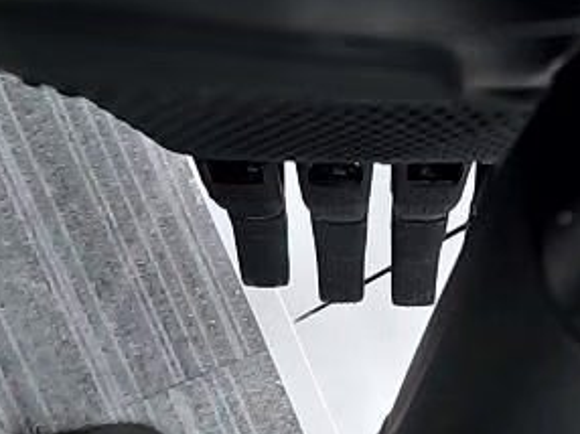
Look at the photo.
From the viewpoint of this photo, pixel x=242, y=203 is 13 cm away.
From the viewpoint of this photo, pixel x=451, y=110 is 7 cm away.
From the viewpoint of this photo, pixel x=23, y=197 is 63 cm away.
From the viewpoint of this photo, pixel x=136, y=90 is 7 cm away.
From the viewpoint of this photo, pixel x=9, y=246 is 61 cm away.
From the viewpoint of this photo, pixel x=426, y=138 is 8 cm away.
